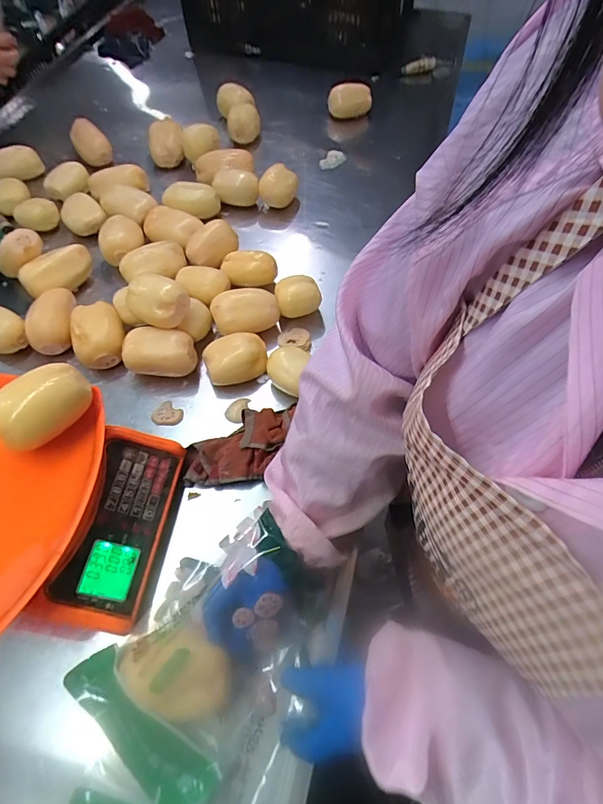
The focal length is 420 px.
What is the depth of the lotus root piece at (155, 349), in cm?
64.8
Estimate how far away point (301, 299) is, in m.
0.701
